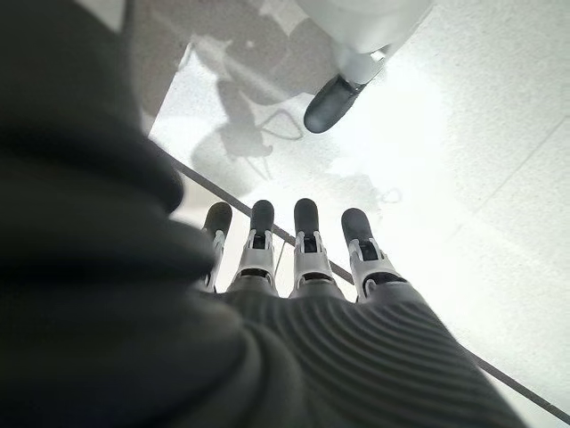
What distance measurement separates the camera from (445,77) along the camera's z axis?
49.8 centimetres

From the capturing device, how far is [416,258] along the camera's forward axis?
597 mm

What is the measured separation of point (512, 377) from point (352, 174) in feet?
2.06

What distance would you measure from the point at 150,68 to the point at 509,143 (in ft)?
2.46

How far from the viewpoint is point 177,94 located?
0.59 m

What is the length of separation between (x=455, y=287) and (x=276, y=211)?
43.9 centimetres

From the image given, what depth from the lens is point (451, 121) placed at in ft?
1.70

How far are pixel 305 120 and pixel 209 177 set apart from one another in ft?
0.83

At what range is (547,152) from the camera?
1.640 ft

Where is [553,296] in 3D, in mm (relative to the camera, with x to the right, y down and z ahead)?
(638, 180, 562)

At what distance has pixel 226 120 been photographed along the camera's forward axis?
0.59 m

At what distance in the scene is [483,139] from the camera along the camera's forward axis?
0.52 metres

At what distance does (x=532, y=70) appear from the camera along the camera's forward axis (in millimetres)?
466

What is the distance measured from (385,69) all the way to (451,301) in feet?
1.73

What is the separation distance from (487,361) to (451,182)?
450mm

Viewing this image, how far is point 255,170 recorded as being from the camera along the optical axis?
1.986 ft

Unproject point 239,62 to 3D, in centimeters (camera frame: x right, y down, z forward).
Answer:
(-4.8, -31.3, 54.9)

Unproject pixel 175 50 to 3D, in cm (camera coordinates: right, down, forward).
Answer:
(-18.5, -34.9, 56.5)
